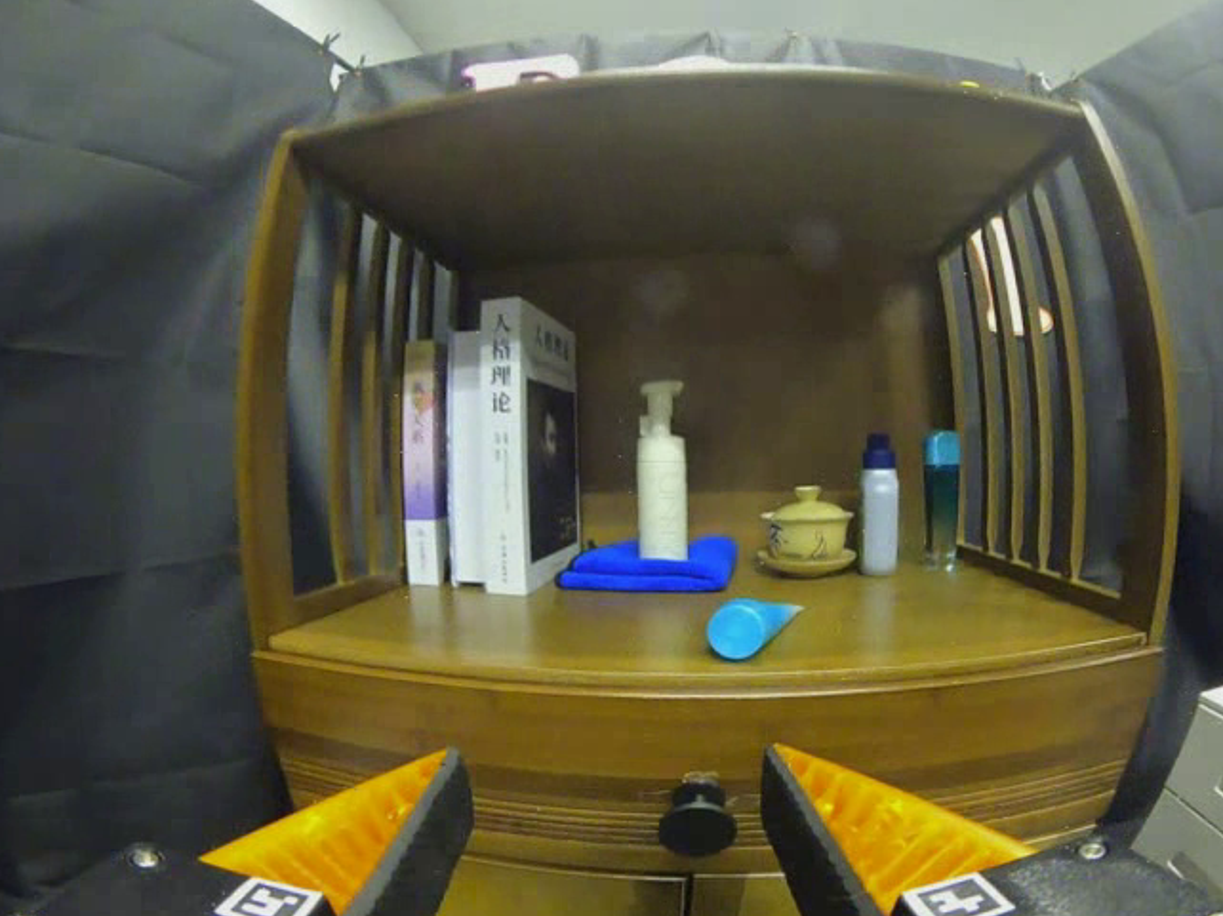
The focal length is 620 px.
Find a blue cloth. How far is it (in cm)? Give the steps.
Position in the image: (610, 570)
Opposite edges: (570, 563), (734, 563)
Span in the image = 734 - 570 = 164 px
Actual span ~ 13.4 cm
Depth = focal length * actual span / span in the image = 620 * 13.4 / 164 = 50.7 cm
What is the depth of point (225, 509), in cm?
86.8
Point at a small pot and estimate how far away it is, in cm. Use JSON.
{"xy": [804, 522], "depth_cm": 51.1}
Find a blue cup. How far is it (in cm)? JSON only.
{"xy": [745, 623], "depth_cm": 31.1}
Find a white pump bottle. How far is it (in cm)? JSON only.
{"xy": [661, 446], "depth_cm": 53.9}
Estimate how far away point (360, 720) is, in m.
0.311
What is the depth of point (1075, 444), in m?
0.349
